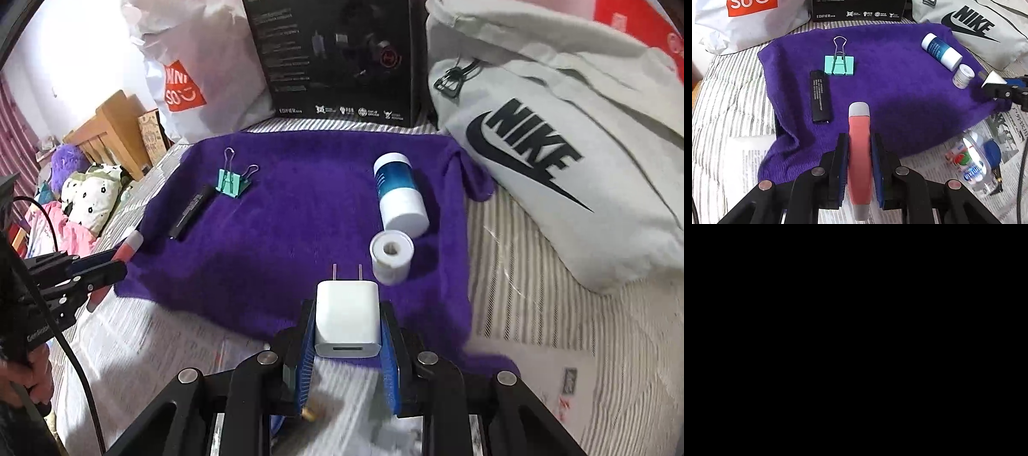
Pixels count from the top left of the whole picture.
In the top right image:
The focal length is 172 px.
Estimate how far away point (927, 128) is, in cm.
20.3
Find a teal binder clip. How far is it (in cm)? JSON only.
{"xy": [839, 65], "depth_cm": 24.0}
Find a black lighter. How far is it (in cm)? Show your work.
Position in the image: (820, 100)
Endpoints: (810, 97), (830, 96)
Size in pixels = √((830 - 810)² + (97 - 96)²) = 20 px
True size ≈ 2.4 cm
Depth = focal length × true size / size in pixels = 172 × 2.4 / 20 = 20.6 cm
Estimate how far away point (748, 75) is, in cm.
23.6
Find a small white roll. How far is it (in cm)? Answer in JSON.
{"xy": [963, 76], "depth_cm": 23.7}
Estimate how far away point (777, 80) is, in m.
0.190
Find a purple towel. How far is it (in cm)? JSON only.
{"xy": [889, 102], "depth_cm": 22.2}
